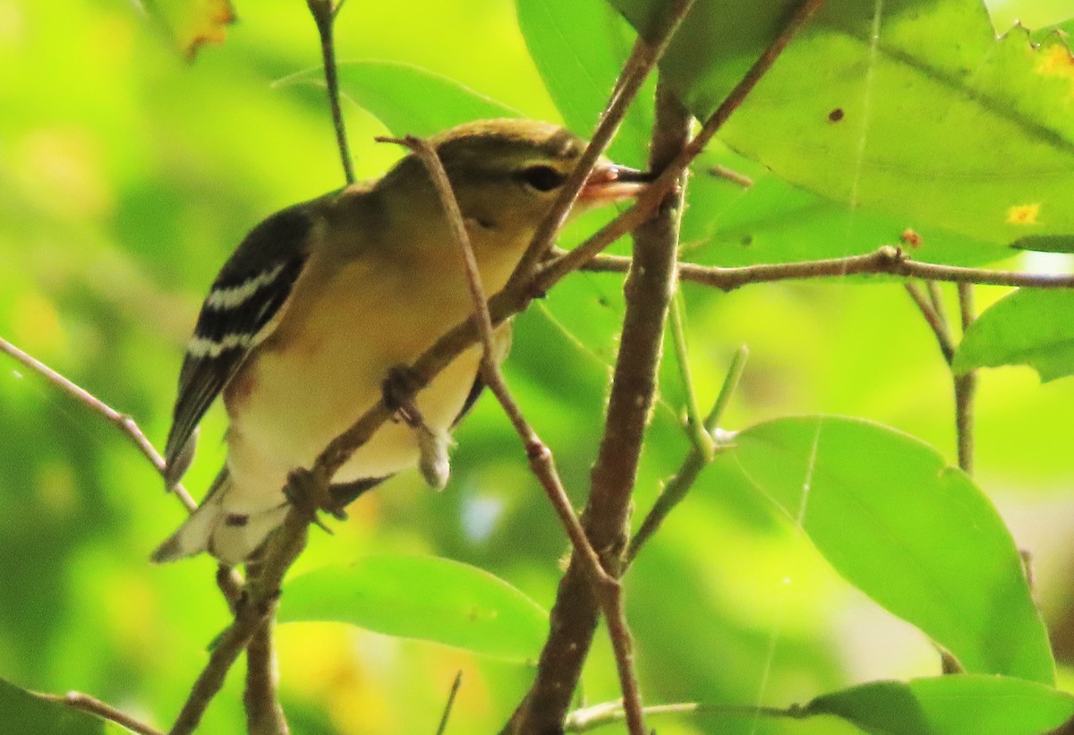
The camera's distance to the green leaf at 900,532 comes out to 318 mm.
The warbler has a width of 57 mm.
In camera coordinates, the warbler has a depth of 360 mm.
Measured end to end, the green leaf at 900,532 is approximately 64 mm.
